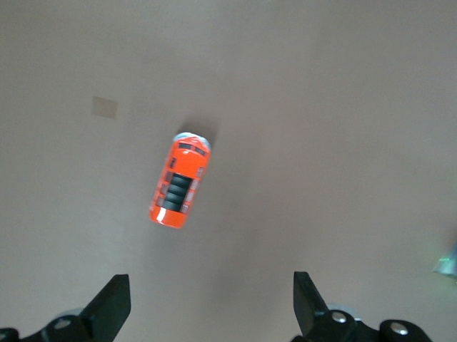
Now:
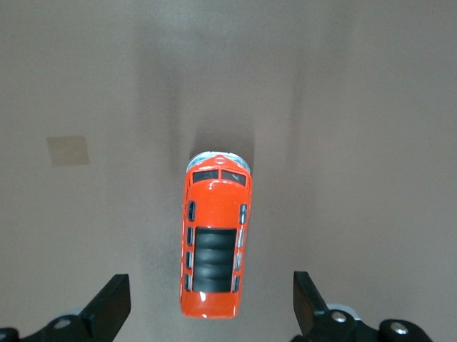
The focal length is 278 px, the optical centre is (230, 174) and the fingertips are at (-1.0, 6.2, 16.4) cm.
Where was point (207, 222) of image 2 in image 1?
[179, 171]
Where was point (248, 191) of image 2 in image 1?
[206, 160]
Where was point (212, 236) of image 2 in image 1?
[180, 179]
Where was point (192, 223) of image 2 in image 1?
[171, 169]
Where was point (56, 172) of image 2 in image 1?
[92, 118]
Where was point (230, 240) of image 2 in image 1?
[188, 184]
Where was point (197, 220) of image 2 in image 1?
[174, 168]
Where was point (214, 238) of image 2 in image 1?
[180, 180]
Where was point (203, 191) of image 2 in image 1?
[181, 154]
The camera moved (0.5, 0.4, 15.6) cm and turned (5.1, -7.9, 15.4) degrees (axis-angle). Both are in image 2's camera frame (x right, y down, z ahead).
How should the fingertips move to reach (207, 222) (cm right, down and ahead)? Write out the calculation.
Same point in image 1: (179, 171)
Lens distortion: small, but there's too little parallax to triangulate reliably
Depth by eye ≈ 18.3 cm
Right of the camera = (x - centre x) · depth / focal length = (207 - 230) · 18.3 / 278 = -1.5 cm
Down from the camera = (y - centre y) · depth / focal length = (222 - 174) · 18.3 / 278 = 3.2 cm
Offset = (right, down, depth) - fingertips = (-1.5, 3.2, 18.3) - (-1.0, 6.2, 16.4) = (-0.5, -3.0, 1.9) cm
If I closed now, would that point be between the fingertips? no
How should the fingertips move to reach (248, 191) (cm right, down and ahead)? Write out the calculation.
Same point in image 1: (206, 160)
Lens distortion: small
Corrected for the turn = (206, 160) rotated by (-5.1, 7.9, -15.4) degrees = (244, 186)
Parallax in y = 186 - 191 = -5 px, too small to triangulate
Depth by eye ≈ 18.9 cm
Right of the camera = (x - centre x) · depth / focal length = (248 - 230) · 18.9 / 278 = 1.2 cm
Down from the camera = (y - centre y) · depth / focal length = (191 - 174) · 18.9 / 278 = 1.2 cm
Offset = (right, down, depth) - fingertips = (1.2, 1.2, 18.9) - (-1.0, 6.2, 16.4) = (2.2, -5.0, 2.5) cm
If I closed now, would that point be between the fingertips? no
